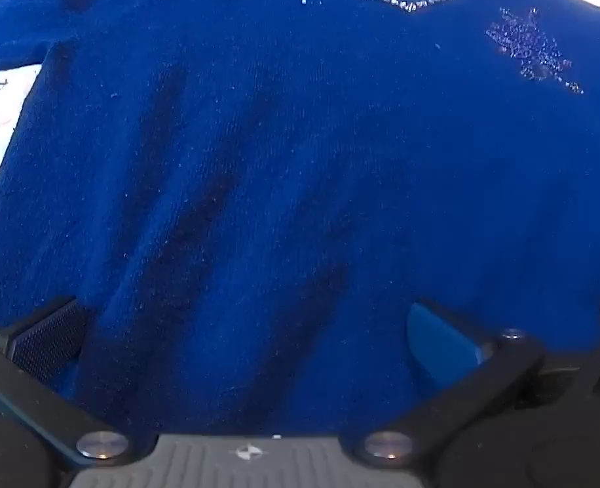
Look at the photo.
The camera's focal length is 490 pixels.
Depth estimate for pixel (148, 396), please. Measure in millimeters. Roughly is fine. Leave out the unit.
128
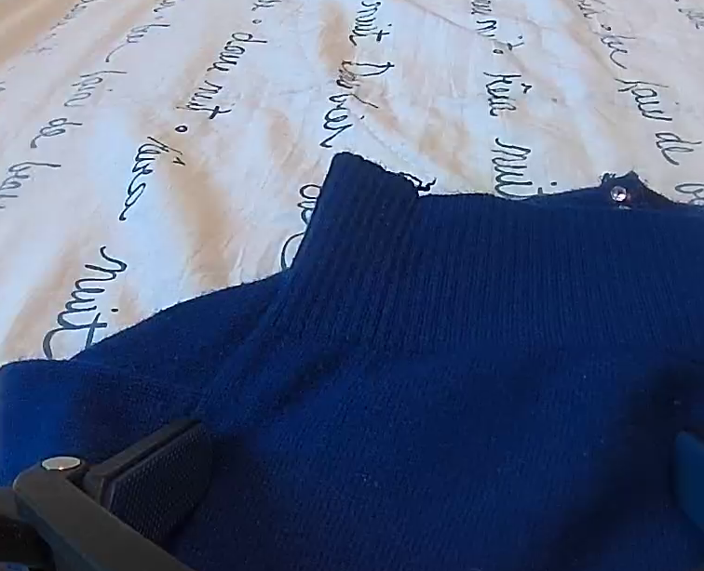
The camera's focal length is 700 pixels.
Depth estimate for pixel (294, 478), please. Measure in millimeters. Roughly is fine. Leave out the unit.
137
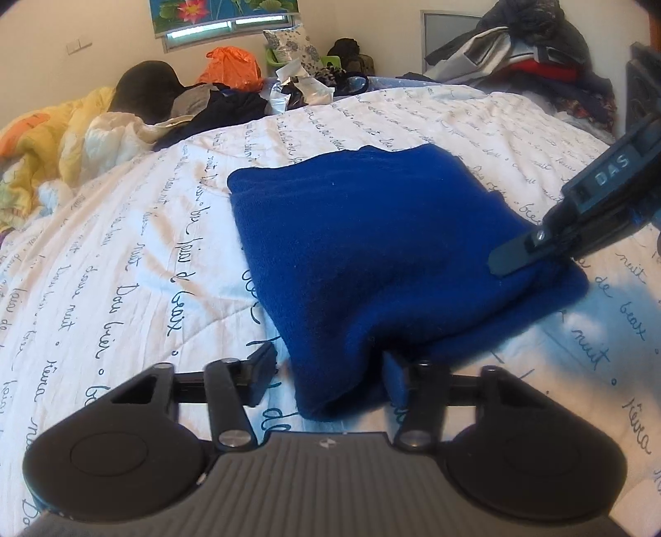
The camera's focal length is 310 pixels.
Depth estimate for pixel (184, 258), please. Measure in millimeters. Roughly is fine. Leave out the unit.
253
